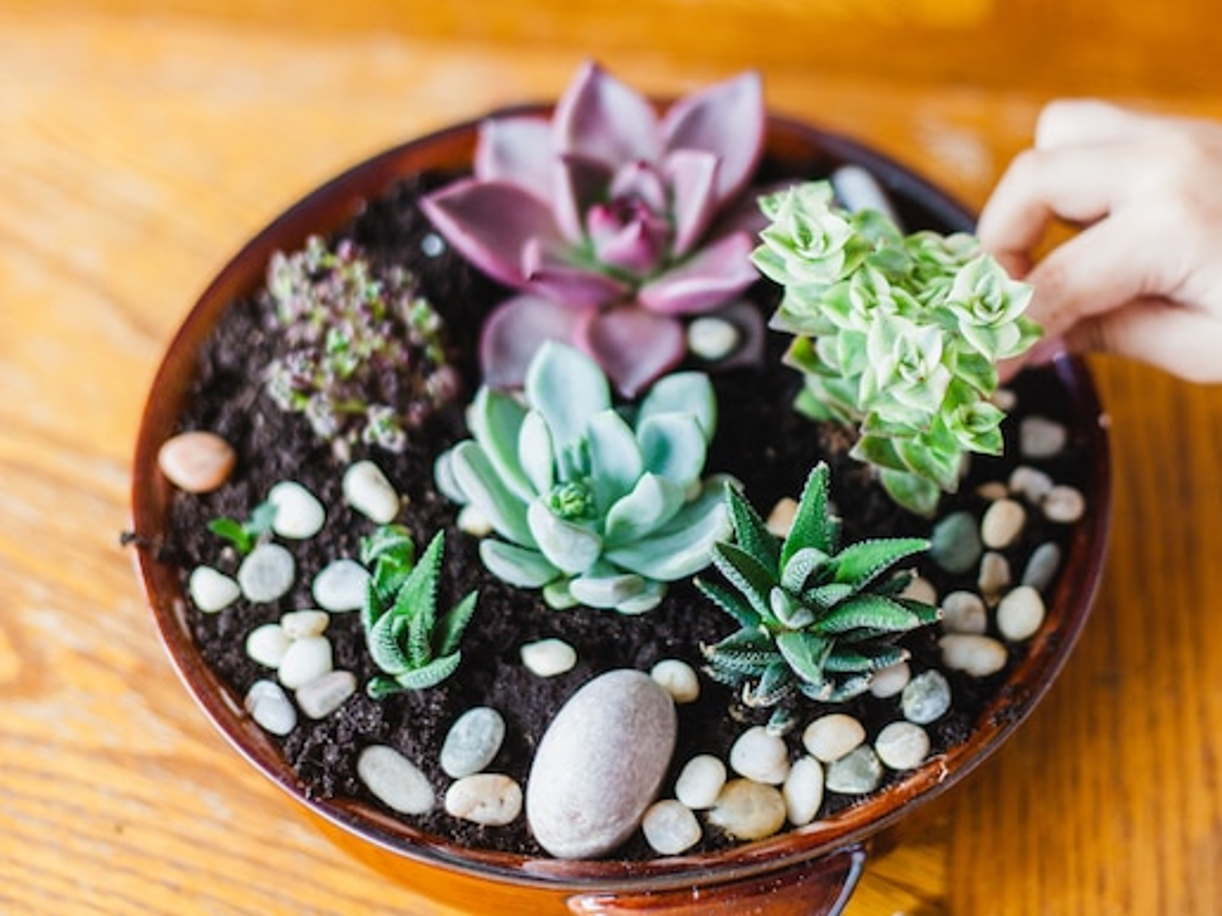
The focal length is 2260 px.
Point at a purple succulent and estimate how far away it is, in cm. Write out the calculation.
Location: (608, 224)
Edge pixels: (482, 331), (762, 115)
Span in the image = √((762 − 482)² + (331 − 115)²) = 354 px
Actual span ≈ 9.1 cm
Distance = focal length × actual span ÷ span in the image = 2260 × 9.1 ÷ 354 = 58.1 cm
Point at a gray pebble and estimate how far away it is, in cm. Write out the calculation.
Location: (601, 765)
Edge pixels: (554, 855), (648, 675)
Span in the image = √((648 − 554)² + (855 − 675)²) = 203 px
Actual span ≈ 4.6 cm
Distance = focal length × actual span ÷ span in the image = 2260 × 4.6 ÷ 203 = 51.2 cm
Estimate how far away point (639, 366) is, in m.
0.57
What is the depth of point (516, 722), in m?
0.53
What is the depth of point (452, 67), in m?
0.70
